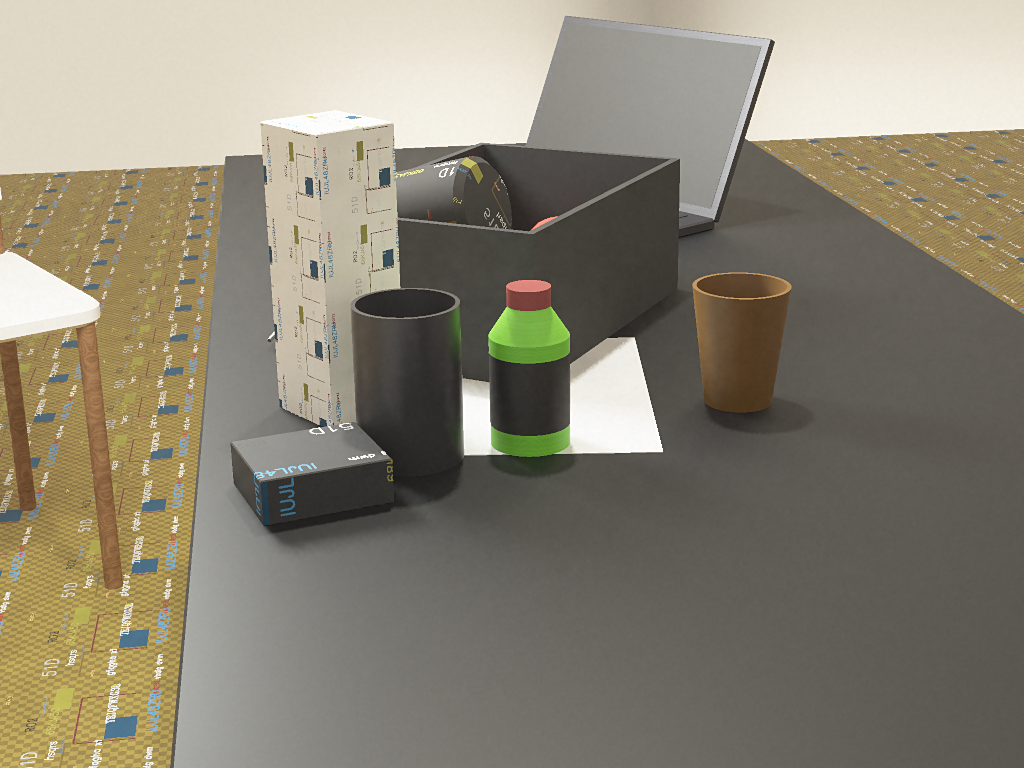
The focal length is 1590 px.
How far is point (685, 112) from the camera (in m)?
1.707
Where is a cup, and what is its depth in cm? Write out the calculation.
Position in the image: (740, 337)
Endpoints: (742, 273), (742, 411)
Apparent span = 411 - 273 = 138 px
Physical span ≈ 10.5 cm
Distance from the camera = focal length * physical span / apparent span = 1590 * 10.5 / 138 = 121.0 cm
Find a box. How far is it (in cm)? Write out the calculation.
Position in the image: (326, 249)
Endpoints: (271, 272), (398, 263)
Apparent span = sqrt((398 - 271)^2 + (272 - 263)^2) = 127 px
Physical span ≈ 9.1 cm
Distance from the camera = focal length * physical span / apparent span = 1590 * 9.1 / 127 = 113.9 cm
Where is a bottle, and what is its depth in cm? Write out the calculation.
Position in the image: (529, 374)
Endpoints: (529, 280), (529, 456)
Apparent span = 456 - 280 = 176 px
Physical span ≈ 11.8 cm
Distance from the camera = focal length * physical span / apparent span = 1590 * 11.8 / 176 = 106.6 cm
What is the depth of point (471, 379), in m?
1.220
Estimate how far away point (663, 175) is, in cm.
137.8
